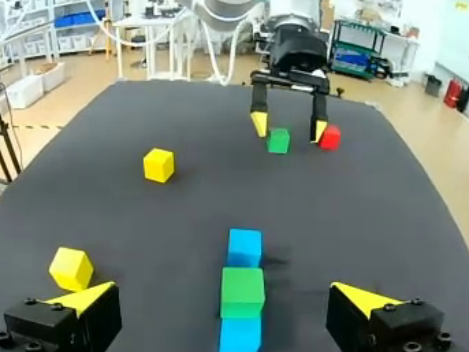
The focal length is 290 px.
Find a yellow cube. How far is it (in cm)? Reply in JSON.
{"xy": [71, 267], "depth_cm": 22.4}
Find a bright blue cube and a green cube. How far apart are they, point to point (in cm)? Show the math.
Bright blue cube: pixel (245, 243), depth ~ 26.8 cm
Green cube: pixel (242, 297), depth ~ 19.1 cm
Difference across the image ~ 2.5 cm
Depth difference = 26.8 - 19.1 = 7.7 cm
Distance = sqrt(difference across the image**2 + depth difference**2) = sqrt(2.5**2 + 7.7**2) = 8.1 cm
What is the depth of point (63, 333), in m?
0.060
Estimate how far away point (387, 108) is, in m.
2.747
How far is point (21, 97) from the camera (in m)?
2.180
